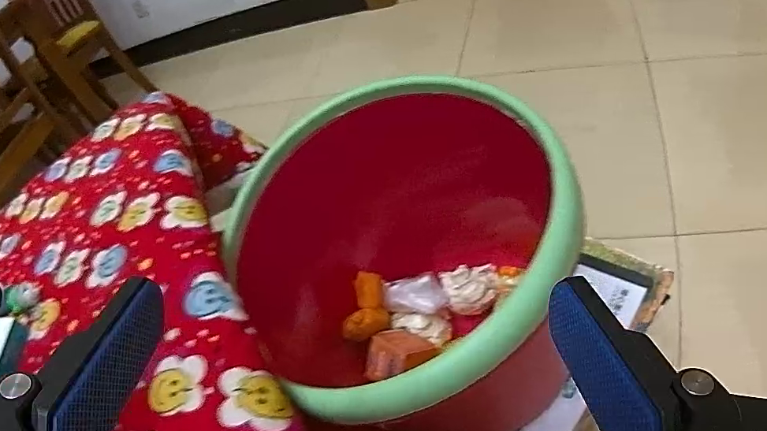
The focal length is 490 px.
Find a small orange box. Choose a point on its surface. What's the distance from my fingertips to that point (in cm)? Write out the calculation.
Where the fingertips would meet: pixel (364, 278), depth ~ 12.9 cm
Small orange box: pixel (395, 353), depth ~ 40.0 cm
Ahead = object depth - fingertip depth = 40.0 - 12.9 = 27.1 cm
Right of the fingertips ~ 2.9 cm
Down from the fingertips ~ 14.7 cm
Distance = sqrt(ahead**2 + right**2 + down**2) = sqrt(27.1**2 + 2.9**2 + 14.7**2) = 31.0 cm
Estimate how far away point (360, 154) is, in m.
0.395
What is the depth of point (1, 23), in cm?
116.0
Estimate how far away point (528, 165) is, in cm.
32.9
